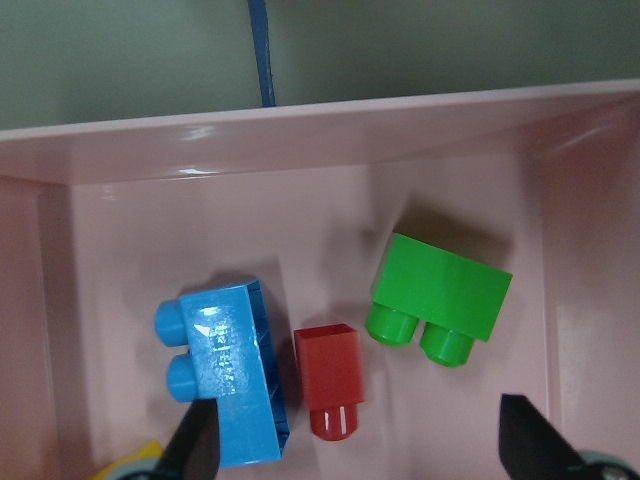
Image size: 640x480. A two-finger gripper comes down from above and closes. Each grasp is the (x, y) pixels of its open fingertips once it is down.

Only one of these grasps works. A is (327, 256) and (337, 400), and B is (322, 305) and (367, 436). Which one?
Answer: B

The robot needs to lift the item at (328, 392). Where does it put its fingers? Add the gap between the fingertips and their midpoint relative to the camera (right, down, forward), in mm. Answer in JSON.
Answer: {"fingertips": [[292, 374], [374, 376]], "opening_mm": 47, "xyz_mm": [7, 78, 268]}

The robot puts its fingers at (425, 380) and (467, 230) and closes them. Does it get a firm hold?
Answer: Yes

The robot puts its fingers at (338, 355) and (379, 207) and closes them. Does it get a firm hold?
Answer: No

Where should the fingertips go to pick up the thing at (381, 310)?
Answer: [[355, 273], [499, 324]]

